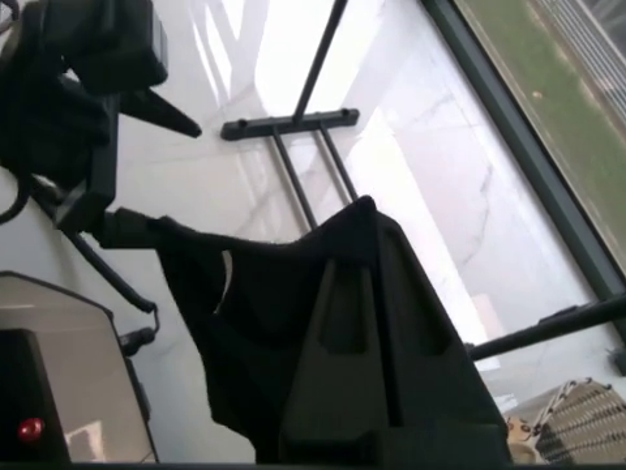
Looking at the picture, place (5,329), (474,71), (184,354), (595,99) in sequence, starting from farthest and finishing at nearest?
(474,71)
(595,99)
(184,354)
(5,329)

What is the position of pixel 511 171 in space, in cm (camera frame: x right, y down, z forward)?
(70.2, -22.3, 144.2)

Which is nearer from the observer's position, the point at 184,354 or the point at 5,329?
the point at 5,329

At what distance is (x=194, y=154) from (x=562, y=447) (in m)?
1.010

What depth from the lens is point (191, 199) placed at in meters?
1.038

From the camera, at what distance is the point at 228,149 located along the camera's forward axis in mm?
1135

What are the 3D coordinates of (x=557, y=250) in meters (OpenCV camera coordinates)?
(0.817, 0.050, 1.355)

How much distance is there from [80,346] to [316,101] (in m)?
0.974

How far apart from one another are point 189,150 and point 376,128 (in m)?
0.588

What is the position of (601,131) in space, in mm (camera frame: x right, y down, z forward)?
(868, -312, 1207)

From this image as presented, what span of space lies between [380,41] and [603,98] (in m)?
0.764

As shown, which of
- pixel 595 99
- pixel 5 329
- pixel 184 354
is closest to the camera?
pixel 5 329

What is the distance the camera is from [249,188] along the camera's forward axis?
1104 millimetres

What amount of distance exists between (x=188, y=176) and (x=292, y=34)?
2.188 feet

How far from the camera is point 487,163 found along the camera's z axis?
143.3 cm

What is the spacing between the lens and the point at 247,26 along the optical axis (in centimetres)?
134.8

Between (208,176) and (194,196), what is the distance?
2.65 inches

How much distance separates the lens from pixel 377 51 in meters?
1.502

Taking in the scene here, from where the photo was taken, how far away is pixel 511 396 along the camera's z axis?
1.092 meters

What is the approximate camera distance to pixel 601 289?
1268 millimetres

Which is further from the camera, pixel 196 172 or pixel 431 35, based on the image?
pixel 431 35

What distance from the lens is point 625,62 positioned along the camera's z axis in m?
1.115

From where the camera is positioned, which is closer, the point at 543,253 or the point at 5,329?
the point at 5,329
